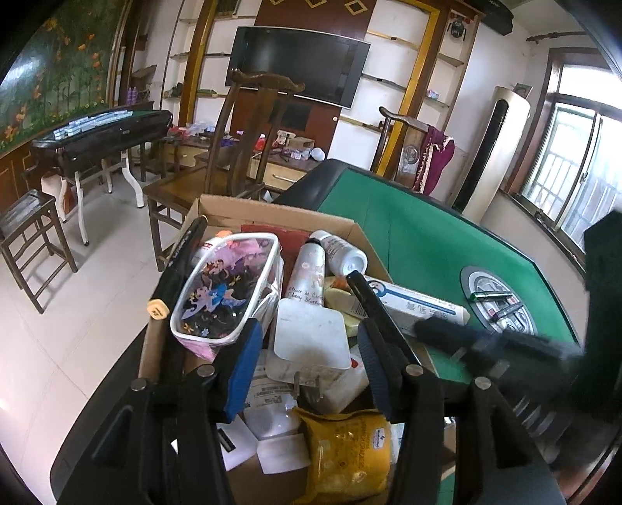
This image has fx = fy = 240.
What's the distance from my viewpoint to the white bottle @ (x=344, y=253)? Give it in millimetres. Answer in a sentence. It's 217 mm away.
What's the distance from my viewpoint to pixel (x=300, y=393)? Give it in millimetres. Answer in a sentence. It's 132 mm away.
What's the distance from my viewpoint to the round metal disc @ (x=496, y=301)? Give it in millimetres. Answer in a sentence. It's 335 mm away.
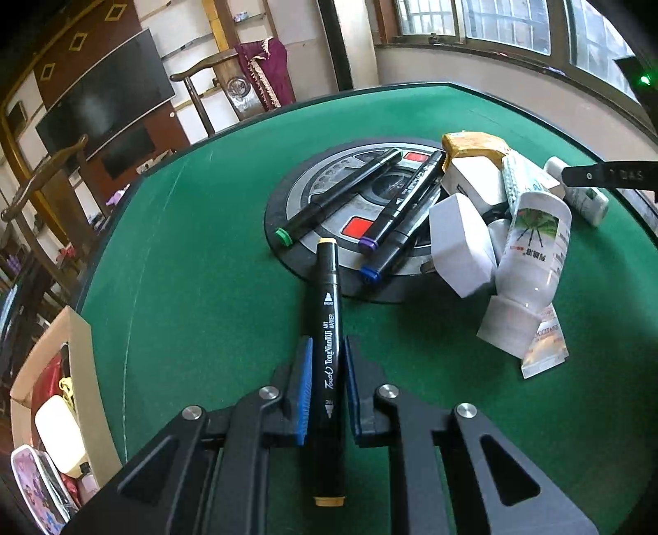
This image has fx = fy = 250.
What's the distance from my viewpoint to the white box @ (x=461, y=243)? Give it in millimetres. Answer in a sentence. It's 103 mm away.
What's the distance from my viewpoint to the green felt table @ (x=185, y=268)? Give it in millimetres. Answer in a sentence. It's 197 mm away.
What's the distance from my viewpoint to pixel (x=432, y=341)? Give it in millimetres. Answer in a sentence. It's 121 mm away.
